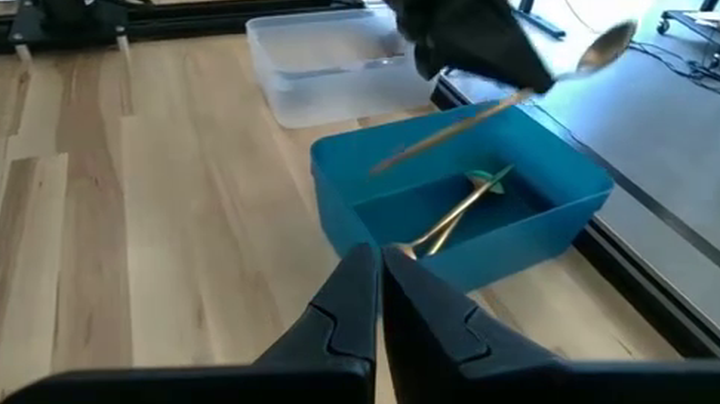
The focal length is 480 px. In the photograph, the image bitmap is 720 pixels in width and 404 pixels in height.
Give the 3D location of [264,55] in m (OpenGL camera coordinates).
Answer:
(-0.091, 0.140, -0.449)

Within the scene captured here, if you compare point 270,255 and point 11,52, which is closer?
point 270,255

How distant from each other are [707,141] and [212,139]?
2489mm

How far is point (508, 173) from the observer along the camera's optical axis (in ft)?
1.367

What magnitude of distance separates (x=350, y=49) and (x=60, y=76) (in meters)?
0.328

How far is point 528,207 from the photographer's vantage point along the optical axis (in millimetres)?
404

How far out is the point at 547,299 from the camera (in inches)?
13.17

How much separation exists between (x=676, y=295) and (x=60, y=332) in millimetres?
391

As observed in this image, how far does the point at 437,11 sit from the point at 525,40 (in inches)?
2.11

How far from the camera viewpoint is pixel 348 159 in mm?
363

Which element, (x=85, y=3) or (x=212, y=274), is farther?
(x=85, y=3)

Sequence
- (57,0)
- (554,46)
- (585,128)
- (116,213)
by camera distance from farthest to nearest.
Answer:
(554,46), (585,128), (57,0), (116,213)

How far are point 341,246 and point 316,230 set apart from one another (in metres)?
0.042

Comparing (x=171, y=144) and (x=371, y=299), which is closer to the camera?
(x=371, y=299)

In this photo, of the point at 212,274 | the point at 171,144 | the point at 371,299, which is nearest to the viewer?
the point at 371,299

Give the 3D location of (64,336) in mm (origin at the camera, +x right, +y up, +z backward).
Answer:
(-177, -81, -280)

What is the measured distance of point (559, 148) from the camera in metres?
0.365

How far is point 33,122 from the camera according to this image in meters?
0.436

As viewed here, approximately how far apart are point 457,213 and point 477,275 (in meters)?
0.068

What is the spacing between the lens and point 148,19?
600 mm

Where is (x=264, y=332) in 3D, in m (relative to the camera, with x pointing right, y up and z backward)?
(-0.059, -0.080, -0.297)

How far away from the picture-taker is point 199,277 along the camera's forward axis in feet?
1.058

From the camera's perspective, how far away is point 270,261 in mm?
340
